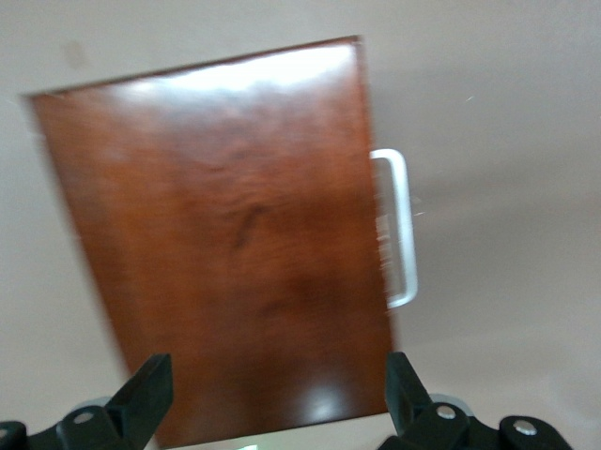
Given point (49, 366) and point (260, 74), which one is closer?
point (260, 74)

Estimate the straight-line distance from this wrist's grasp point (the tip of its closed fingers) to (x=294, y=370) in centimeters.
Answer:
19.2

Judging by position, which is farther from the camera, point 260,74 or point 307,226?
point 307,226

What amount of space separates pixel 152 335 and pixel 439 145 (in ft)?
1.380

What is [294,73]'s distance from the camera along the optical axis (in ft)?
0.895

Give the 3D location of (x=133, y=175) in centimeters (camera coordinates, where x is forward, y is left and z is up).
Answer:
(28.9, 13.5, 4.3)

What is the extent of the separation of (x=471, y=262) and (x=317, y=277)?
33.0cm

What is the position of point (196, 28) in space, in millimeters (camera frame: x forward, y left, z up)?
(452, 133, 251)

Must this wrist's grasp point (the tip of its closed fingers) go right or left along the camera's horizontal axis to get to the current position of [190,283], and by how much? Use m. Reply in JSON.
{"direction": "left", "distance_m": 0.088}

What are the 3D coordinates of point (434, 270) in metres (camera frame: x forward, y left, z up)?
(0.546, -0.197, -0.062)

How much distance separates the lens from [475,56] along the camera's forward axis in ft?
1.526

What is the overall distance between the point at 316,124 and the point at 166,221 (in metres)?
0.146

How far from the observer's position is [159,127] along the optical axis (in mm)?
280

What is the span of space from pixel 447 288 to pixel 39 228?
0.603m

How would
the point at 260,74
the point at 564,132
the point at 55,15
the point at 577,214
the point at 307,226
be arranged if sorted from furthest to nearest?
the point at 577,214, the point at 564,132, the point at 55,15, the point at 307,226, the point at 260,74

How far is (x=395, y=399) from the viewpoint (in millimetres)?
133

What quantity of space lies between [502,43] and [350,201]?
1.134ft

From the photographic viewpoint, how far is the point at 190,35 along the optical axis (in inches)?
17.85

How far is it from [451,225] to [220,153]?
37.4cm

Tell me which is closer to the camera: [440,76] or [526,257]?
[440,76]

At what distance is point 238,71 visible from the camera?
0.890ft

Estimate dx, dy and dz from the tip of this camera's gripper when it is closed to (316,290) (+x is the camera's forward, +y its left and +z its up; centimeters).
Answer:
(15.6, -2.2, 0.8)

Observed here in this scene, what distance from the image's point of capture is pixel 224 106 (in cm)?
27.8

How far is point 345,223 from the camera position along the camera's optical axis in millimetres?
305

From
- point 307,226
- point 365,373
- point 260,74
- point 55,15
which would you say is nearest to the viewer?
point 260,74

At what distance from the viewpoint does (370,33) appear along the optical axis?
0.457 m

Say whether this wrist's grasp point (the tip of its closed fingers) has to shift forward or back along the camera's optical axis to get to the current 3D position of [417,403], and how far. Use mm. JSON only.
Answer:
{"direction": "back", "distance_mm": 51}
